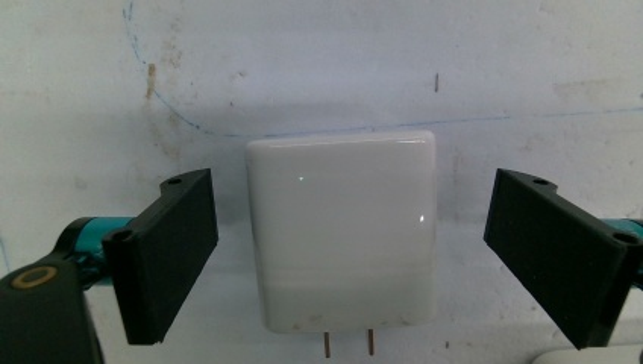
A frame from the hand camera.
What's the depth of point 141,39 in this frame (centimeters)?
9.6
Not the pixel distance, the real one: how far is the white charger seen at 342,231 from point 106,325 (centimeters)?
8.1
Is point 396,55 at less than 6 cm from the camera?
no
